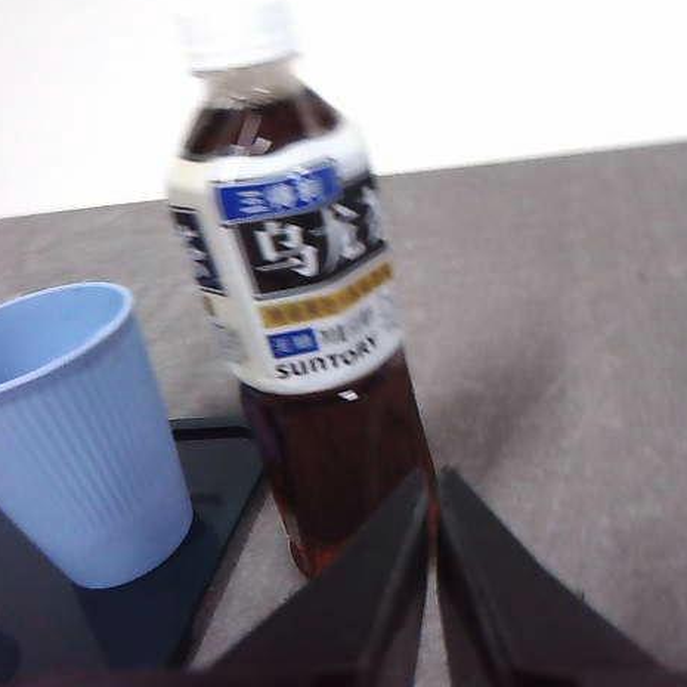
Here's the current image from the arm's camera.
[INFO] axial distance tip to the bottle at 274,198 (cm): 7.5
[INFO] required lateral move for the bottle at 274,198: left
